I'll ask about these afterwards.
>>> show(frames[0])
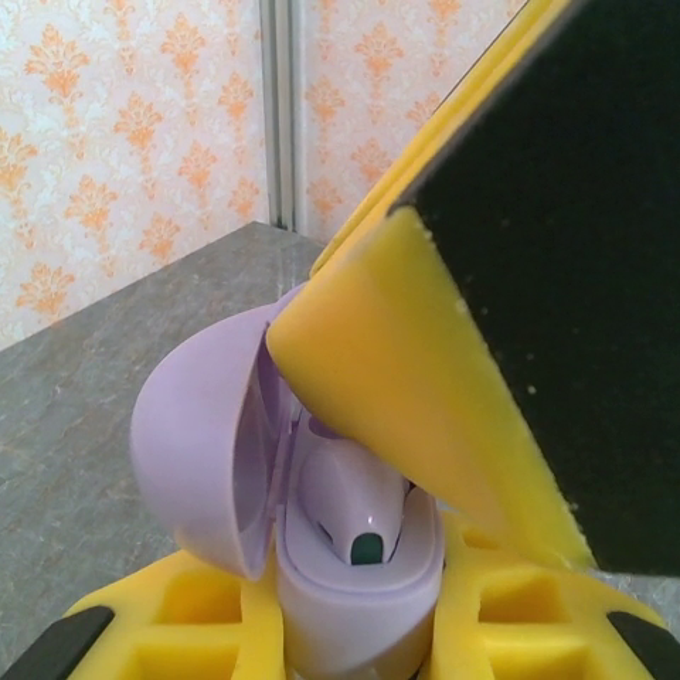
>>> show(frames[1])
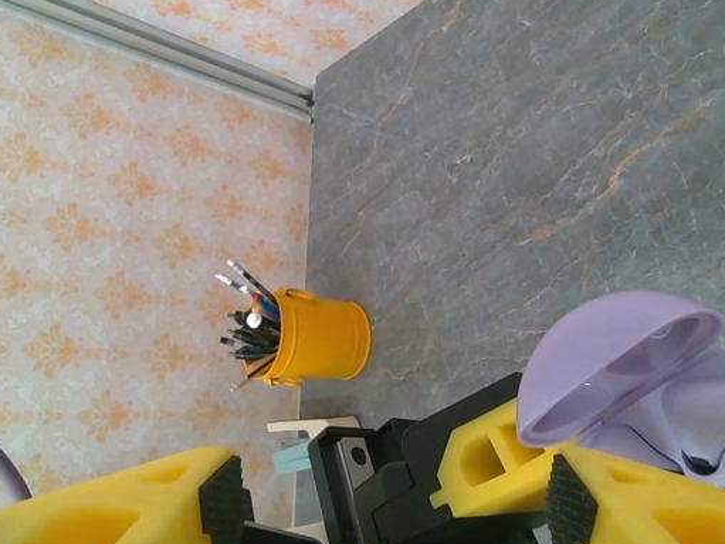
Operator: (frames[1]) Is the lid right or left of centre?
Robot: right
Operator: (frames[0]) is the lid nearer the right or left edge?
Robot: left
